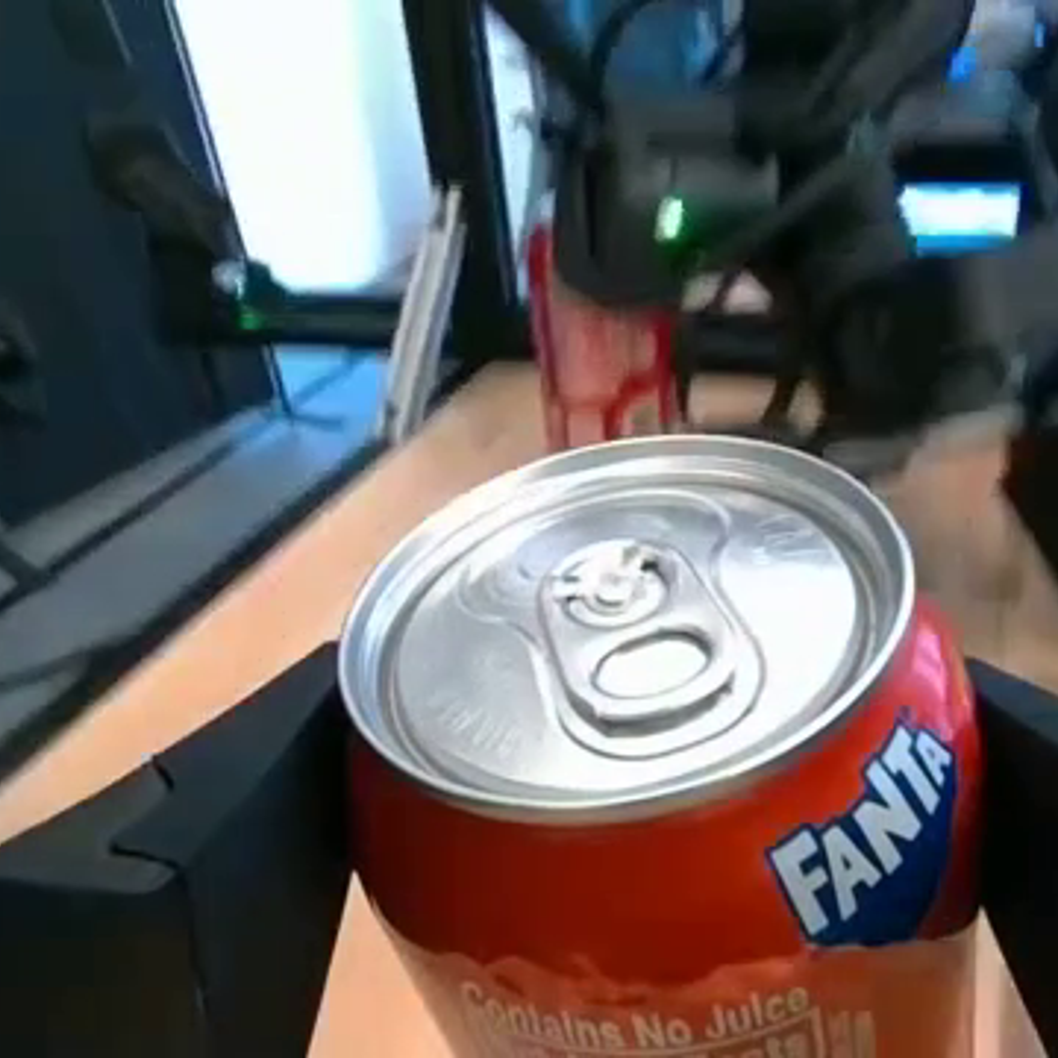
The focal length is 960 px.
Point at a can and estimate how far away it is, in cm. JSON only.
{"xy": [665, 759], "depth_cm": 7.3}
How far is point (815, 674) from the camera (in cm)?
7.7
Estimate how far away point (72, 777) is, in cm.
32.7
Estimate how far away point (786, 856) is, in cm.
7.0
